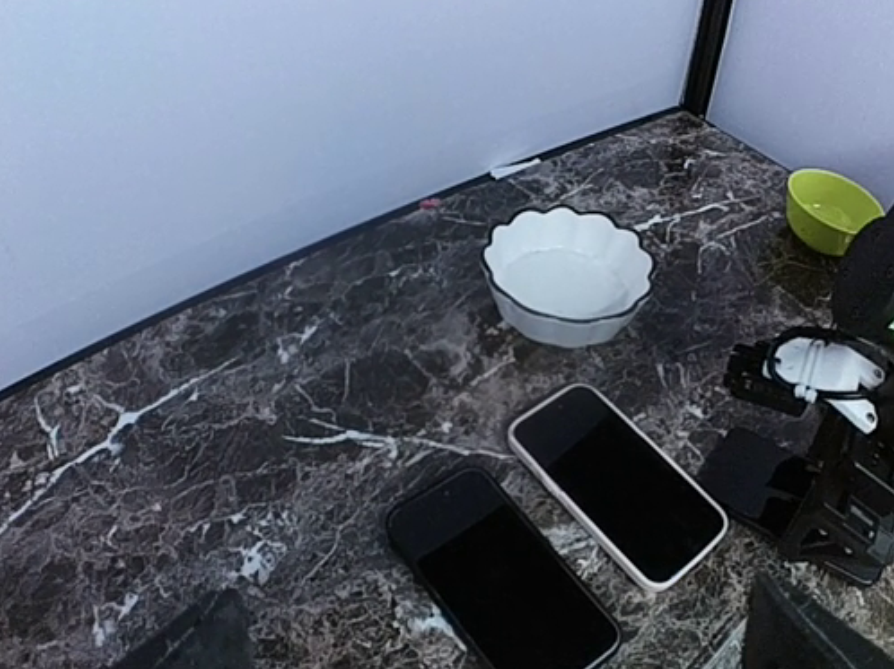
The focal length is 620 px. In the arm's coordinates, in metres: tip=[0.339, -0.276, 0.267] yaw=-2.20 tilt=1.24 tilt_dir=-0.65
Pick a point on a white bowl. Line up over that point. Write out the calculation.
White bowl: at (568, 273)
Spot straight below the gripper: below the image
Error right in the image ≈ 0.079 m
Error up in the image ≈ 0.368 m
Image right, in the arm's axes = (cos(yaw), sin(yaw)) = (cos(-2.20), sin(-2.20)) = (-0.589, -0.808)
Image up, in the arm's axes = (-sin(yaw), cos(yaw)) = (0.808, -0.589)
Move = error right · image right + error up · image up = 0.079 · (-0.589, -0.808) + 0.368 · (0.808, -0.589) = (0.251, -0.281) m
Goal = tip + move = (0.339, -0.276) + (0.251, -0.281) = (0.590, -0.557) m
Length of the move = √(0.251² + (-0.281)²) = 0.377 m
Lined up before the move (within 0.02 m)? 0.377 ≥ 0.02, so no
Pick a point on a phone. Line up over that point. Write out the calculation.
Phone: at (496, 578)
Spot straight below the gripper: below the image
Error right in the image ≈ 0.014 m
Error up in the image ≈ 0.105 m
Image right, in the arm's axes = (cos(yaw), sin(yaw)) = (cos(-2.20), sin(-2.20)) = (-0.589, -0.808)
Image up, in the arm's axes = (-sin(yaw), cos(yaw)) = (0.808, -0.589)
Move = error right · image right + error up · image up = 0.014 · (-0.589, -0.808) + 0.105 · (0.808, -0.589) = (0.077, -0.073) m
Goal = tip + move = (0.339, -0.276) + (0.077, -0.073) = (0.416, -0.349) m
Length of the move = √(0.077² + (-0.073)²) = 0.106 m
Lined up before the move (within 0.02 m)? 0.106 ≥ 0.02, so no
